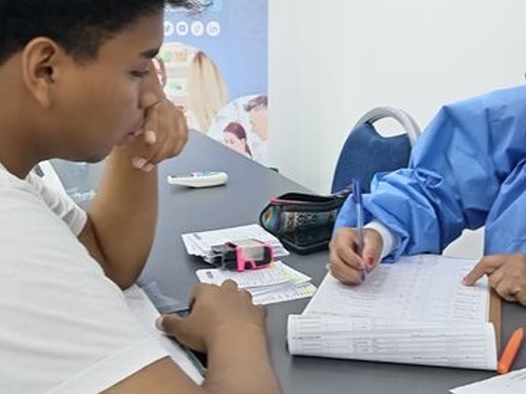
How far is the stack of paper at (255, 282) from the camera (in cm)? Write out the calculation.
Edges: (202, 283), (302, 273)
Physical span across the line of sight ≈ 16.9 cm
Apparent span = √((302 − 202)² + (283 − 273)²) = 100 px
Focal length ≈ 750 px
Depth = focal length × physical span ÷ apparent span = 750 × 16.9 ÷ 100 = 126.7 cm
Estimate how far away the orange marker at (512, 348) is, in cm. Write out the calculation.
Edges: (521, 327), (500, 374)
Physical span across the line of sight ≈ 6.8 cm
Apparent span = √((521 − 500)² + (374 − 327)²) = 51 px
Depth = focal length × physical span ÷ apparent span = 750 × 6.8 ÷ 51 = 100.0 cm
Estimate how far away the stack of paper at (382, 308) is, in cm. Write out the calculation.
Edges: (287, 317), (498, 334)
Physical span across the line of sight ≈ 28.4 cm
Apparent span = √((498 − 287)² + (334 − 317)²) = 212 px
Depth = focal length × physical span ÷ apparent span = 750 × 28.4 ÷ 212 = 100.5 cm
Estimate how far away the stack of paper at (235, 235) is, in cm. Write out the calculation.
Edges: (181, 240), (278, 240)
Physical span across the line of sight ≈ 18.9 cm
Apparent span = 278 − 181 = 97 px
Depth = focal length × physical span ÷ apparent span = 750 × 18.9 ÷ 97 = 146.1 cm
